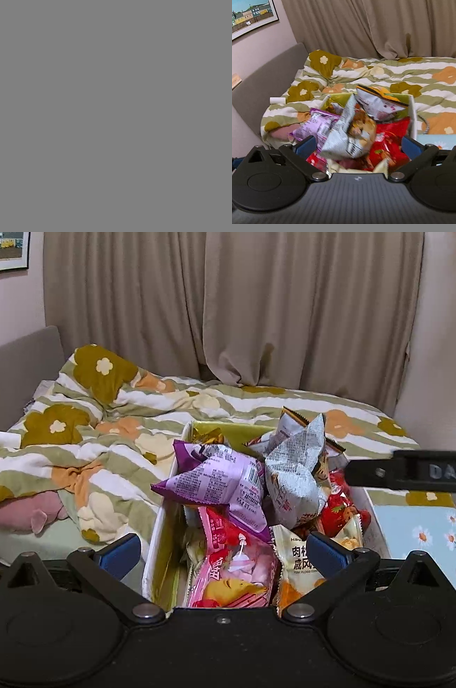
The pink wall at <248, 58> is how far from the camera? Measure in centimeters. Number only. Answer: 94.5
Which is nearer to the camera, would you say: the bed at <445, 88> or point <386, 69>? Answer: bed at <445, 88>
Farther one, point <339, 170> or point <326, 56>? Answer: point <326, 56>
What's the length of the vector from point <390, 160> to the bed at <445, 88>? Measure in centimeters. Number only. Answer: 76.5
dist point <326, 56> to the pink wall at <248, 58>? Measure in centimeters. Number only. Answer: 77.5
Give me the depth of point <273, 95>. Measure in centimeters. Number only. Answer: 113.2
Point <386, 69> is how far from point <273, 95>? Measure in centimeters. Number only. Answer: 103.6
